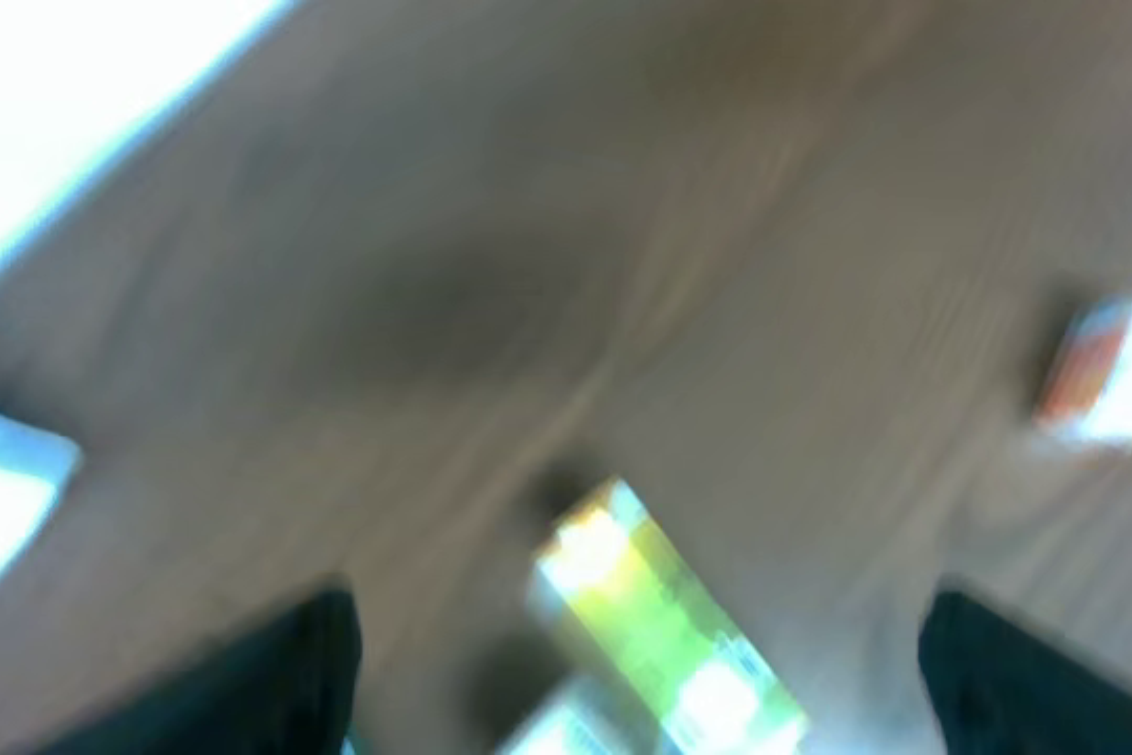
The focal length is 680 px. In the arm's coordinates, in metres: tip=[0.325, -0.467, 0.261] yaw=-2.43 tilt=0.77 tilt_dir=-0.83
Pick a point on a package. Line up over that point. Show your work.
Package: at (621, 600)
Where the gripper would land: (641, 606)
Gap right in the picture: about -0.009 m
Gap up in the picture: about 0.002 m
Picture right, in the arm's axes = (cos(yaw), sin(yaw)) = (cos(-2.43), sin(-2.43)) = (-0.757, -0.653)
Picture up, in the arm's axes = (-sin(yaw), cos(yaw)) = (0.653, -0.757)
Move = gap right * picture right + gap up * picture up = -0.009 * (-0.757, -0.653) + 0.002 * (0.653, -0.757) = (0.008, 0.004) m
New position = tip + move = (0.325, -0.467) + (0.008, 0.004) = (0.333, -0.463) m
Distance to move = sqrt(0.008^2 + 0.004^2) = 0.009 m
Lined up already (within 0.02 m)? 0.009 < 0.02, so yes
